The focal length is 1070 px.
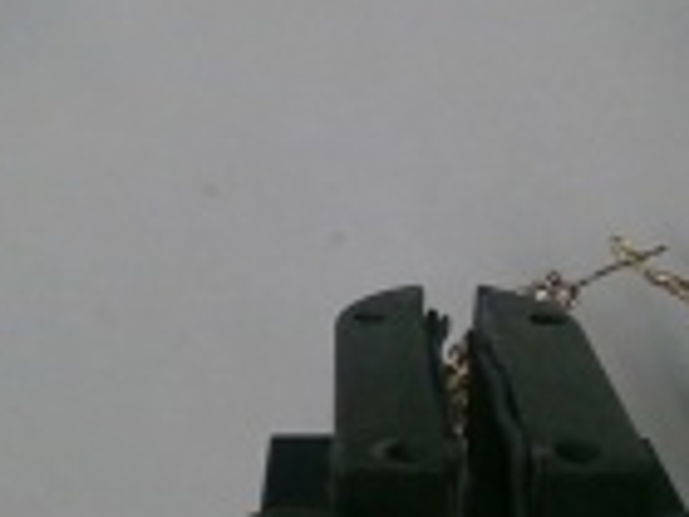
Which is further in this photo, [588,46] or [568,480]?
[588,46]

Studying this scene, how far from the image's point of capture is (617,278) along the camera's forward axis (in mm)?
140

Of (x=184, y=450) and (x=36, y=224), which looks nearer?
(x=184, y=450)

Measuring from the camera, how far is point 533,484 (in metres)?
0.07

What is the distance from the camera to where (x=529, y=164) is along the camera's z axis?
150 mm

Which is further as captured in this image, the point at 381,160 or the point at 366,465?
the point at 381,160

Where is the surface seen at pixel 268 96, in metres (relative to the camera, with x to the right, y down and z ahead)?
(-0.012, -0.025, 0.167)

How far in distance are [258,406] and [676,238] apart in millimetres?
61

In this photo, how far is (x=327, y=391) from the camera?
146 mm

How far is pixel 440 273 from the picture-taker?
14.8 centimetres

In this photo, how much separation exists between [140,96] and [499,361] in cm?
10.5

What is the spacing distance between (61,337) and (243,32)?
0.06 metres

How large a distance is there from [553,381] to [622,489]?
0.01 meters

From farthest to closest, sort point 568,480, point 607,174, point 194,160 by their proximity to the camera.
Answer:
point 194,160 > point 607,174 > point 568,480

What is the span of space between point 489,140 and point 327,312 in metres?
0.03

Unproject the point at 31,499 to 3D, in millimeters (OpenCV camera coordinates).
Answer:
(-45, 35, 154)

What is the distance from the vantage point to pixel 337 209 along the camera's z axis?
0.513 ft

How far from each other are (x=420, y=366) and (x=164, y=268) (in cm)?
8.3

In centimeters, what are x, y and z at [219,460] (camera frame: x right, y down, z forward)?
(-1.7, 2.8, 14.7)

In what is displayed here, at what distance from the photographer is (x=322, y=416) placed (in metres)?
0.14

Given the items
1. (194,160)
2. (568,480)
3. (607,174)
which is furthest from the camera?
(194,160)

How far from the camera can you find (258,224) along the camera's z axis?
0.522 feet

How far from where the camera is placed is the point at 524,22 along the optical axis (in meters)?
0.16
